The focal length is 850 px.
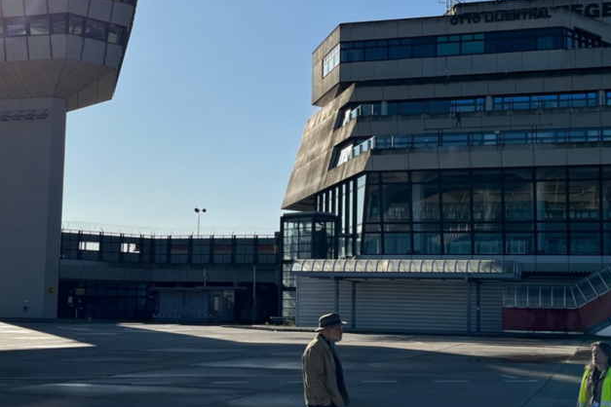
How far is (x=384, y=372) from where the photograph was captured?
2208 centimetres

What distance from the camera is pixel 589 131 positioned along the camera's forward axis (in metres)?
48.3

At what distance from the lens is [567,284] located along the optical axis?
146 ft

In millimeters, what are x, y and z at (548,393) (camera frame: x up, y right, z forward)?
(-3929, 5001, 17406)

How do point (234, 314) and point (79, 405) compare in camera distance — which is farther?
point (234, 314)

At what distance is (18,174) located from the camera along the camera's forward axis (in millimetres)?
66105

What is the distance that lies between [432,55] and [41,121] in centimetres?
3091

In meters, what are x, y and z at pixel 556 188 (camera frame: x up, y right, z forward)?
(0.86, 14.41, 48.64)

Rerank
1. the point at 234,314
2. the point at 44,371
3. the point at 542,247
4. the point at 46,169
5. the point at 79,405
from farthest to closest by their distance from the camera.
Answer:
the point at 234,314
the point at 46,169
the point at 542,247
the point at 44,371
the point at 79,405

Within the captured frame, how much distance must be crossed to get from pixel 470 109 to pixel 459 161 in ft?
20.2

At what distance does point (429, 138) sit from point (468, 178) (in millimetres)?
3292

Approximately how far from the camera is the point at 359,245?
2039 inches

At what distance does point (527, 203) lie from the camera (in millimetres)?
48887

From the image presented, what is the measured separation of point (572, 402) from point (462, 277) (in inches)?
1182

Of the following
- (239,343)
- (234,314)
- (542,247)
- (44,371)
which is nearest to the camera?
(44,371)

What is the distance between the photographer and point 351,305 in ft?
165

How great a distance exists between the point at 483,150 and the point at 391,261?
8601mm

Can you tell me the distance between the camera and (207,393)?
17056mm

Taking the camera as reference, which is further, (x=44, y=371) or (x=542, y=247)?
(x=542, y=247)

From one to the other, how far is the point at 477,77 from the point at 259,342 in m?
27.9

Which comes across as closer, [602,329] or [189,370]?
[189,370]

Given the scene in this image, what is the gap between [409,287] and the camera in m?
49.2

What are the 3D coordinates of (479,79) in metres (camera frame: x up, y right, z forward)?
(8.00, 11.24, 54.82)
